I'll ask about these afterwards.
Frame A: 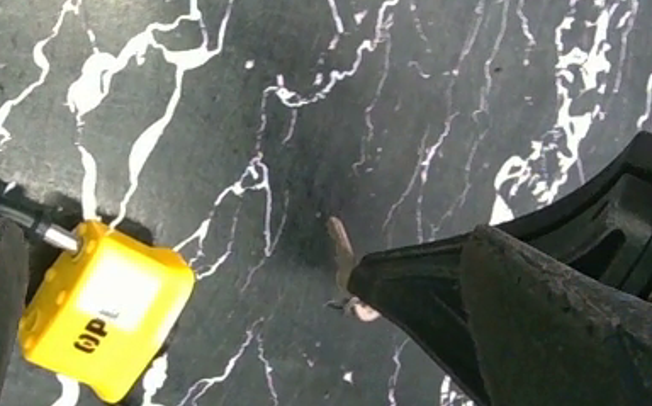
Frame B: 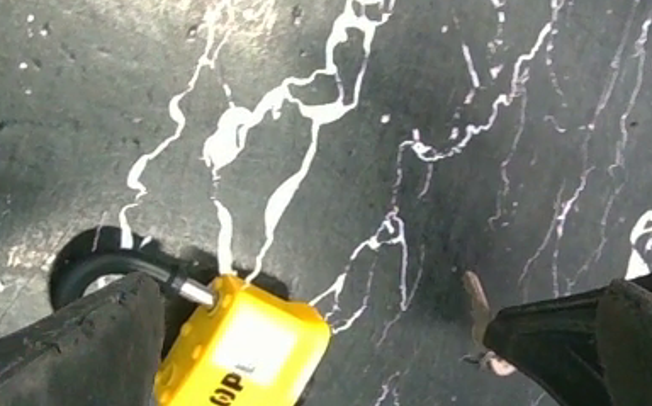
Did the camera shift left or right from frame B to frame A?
right

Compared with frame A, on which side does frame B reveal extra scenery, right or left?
left

